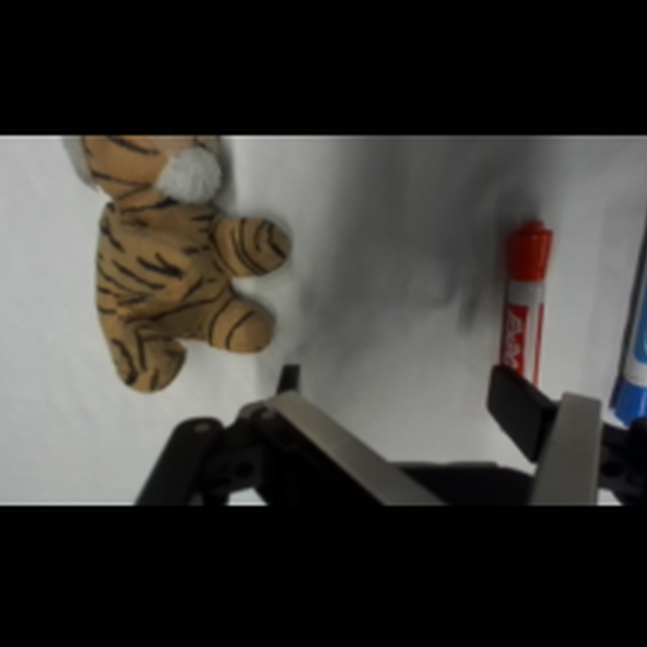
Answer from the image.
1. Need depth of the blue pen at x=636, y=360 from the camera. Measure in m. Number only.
0.197
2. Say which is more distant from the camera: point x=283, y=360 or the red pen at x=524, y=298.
point x=283, y=360
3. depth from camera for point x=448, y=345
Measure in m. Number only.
0.215
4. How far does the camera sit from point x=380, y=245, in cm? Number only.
19.9
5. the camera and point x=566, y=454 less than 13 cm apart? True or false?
true
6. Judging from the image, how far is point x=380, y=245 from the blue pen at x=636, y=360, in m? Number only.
0.156
